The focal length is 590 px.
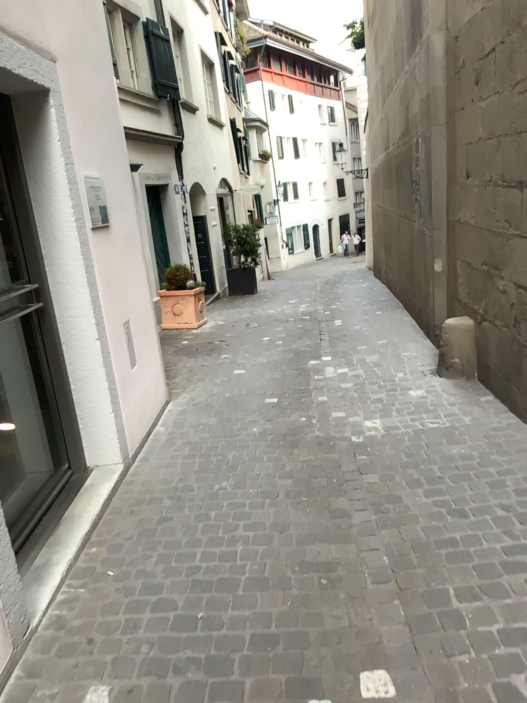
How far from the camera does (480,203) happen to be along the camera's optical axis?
13.9 feet

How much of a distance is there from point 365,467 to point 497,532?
915 millimetres

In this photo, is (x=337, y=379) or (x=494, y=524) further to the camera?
(x=337, y=379)

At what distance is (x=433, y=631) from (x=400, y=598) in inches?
7.7

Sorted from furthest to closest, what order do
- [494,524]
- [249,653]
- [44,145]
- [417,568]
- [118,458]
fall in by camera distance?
[118,458] → [44,145] → [494,524] → [417,568] → [249,653]

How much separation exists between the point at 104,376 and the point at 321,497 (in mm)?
1403

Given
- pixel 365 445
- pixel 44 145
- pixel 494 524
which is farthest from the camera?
pixel 365 445

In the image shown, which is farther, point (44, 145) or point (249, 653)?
point (44, 145)

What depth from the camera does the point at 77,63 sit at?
351 cm

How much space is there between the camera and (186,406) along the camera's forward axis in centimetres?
465

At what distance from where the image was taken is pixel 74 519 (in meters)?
2.86

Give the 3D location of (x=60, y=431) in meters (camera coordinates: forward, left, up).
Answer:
(3.33, 1.16, -0.46)

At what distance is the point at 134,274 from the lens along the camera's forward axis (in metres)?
4.16

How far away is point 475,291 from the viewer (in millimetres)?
4523

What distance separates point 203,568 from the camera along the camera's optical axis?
2.48 metres

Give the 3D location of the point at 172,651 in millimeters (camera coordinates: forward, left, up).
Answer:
(2027, 316, -1038)

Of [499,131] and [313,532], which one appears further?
[499,131]

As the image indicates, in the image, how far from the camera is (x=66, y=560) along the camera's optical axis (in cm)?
256

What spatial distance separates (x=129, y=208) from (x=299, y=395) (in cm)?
191

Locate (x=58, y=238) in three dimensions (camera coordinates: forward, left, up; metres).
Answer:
(3.11, 1.09, 0.58)

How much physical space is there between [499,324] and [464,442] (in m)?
0.98

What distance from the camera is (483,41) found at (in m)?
4.03

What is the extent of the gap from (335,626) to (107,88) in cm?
340
